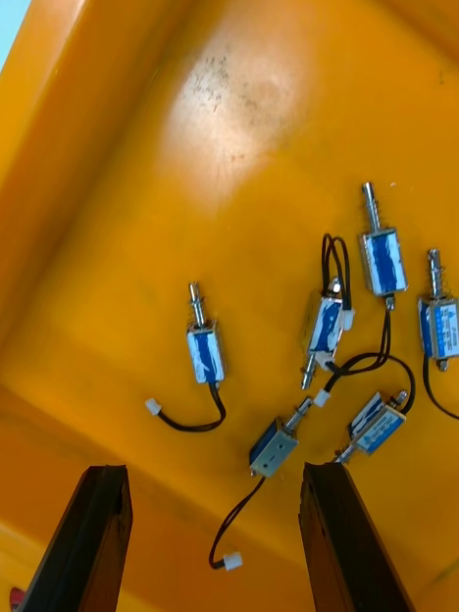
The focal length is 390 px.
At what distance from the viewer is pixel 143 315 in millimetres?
206

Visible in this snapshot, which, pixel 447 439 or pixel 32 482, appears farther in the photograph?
pixel 447 439

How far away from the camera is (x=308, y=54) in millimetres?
167

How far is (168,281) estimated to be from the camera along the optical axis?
200 millimetres

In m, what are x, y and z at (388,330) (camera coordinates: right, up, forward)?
(0.081, -0.012, 0.199)

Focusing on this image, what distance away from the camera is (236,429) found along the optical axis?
22.5 centimetres

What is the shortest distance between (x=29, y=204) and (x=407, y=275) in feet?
0.576

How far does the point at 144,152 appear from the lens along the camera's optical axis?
0.182 m

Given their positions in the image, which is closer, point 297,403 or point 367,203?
point 367,203

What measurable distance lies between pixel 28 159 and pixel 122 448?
0.172m

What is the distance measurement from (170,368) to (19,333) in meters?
0.088

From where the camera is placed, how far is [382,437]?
0.666 ft

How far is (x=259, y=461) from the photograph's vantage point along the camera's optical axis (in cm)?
21.4

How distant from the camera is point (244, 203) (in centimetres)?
18.7

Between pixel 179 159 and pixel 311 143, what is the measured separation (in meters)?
0.062

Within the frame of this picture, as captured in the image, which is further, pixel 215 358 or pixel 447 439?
pixel 447 439

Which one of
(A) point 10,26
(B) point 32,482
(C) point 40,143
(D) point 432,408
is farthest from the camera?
(D) point 432,408

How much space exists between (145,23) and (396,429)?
230mm

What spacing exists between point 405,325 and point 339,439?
0.248ft

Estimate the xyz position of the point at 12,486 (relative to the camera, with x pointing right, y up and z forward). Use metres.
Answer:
(-0.106, -0.088, 0.185)

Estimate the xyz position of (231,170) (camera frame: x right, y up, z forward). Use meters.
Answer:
(0.001, 0.065, 0.183)

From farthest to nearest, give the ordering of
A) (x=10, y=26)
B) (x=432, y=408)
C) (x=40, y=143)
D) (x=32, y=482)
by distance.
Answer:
1. (x=432, y=408)
2. (x=32, y=482)
3. (x=10, y=26)
4. (x=40, y=143)

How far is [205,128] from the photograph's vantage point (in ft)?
0.583
